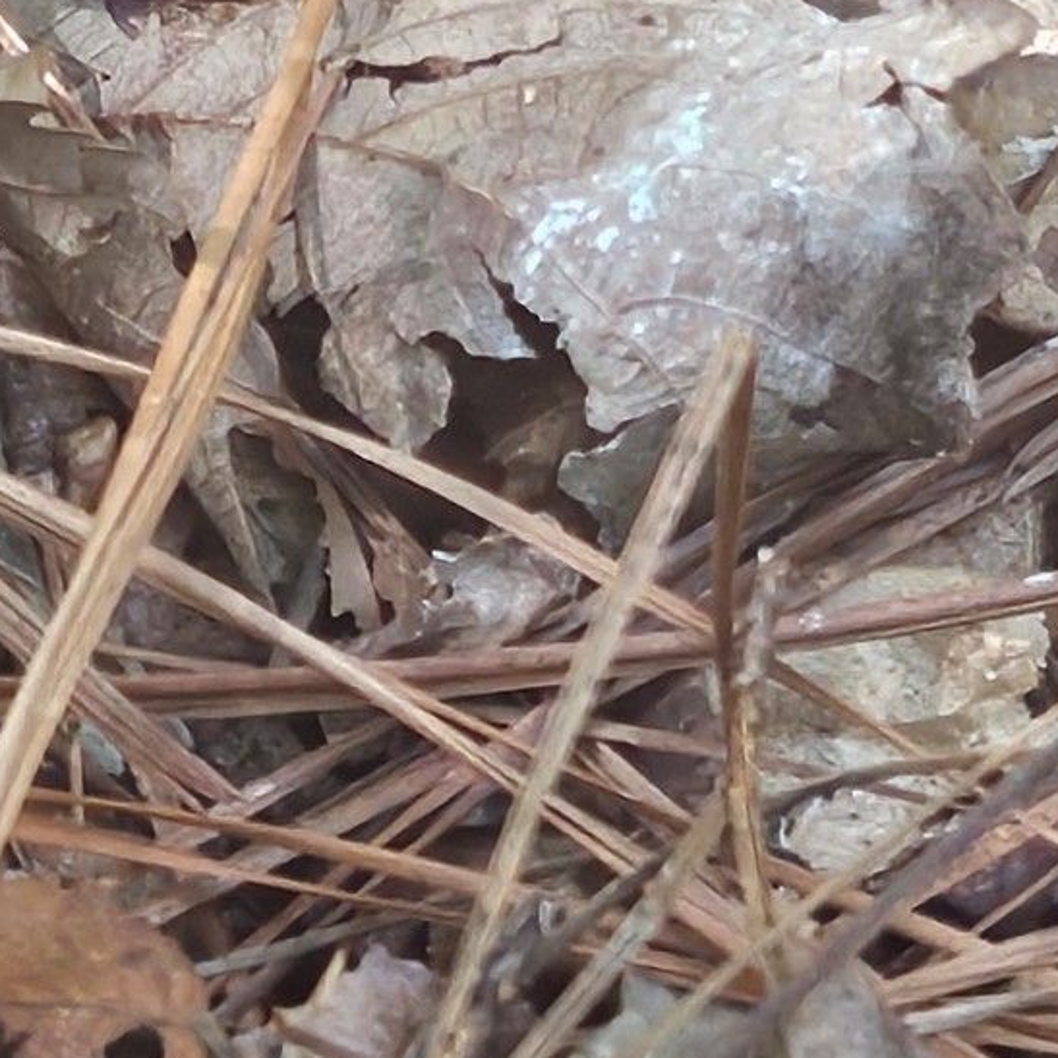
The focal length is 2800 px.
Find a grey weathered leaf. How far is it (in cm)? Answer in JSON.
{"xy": [662, 163], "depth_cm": 26.2}
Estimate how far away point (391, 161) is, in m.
0.269
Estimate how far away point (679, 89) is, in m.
0.265
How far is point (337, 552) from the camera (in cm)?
25.9
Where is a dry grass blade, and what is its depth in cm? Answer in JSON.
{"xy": [144, 445], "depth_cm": 23.8}
